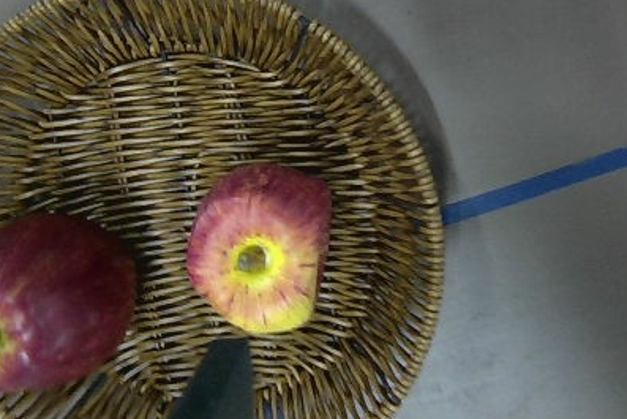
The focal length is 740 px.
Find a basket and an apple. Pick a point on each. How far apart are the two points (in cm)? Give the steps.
Basket: at (133, 87), depth ≈ 36.8 cm
Apple: at (262, 222), depth ≈ 30.6 cm
Gap in the image plane ≈ 9.6 cm
Depth gap = 36.8 - 30.6 = 6.2 cm
Straight-line distance = √(gap in the image plane² + depth gap²) = √(9.6² + 6.2²) = 11.4 cm
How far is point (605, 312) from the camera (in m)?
0.377
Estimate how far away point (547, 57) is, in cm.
35.6
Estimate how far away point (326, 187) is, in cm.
33.9
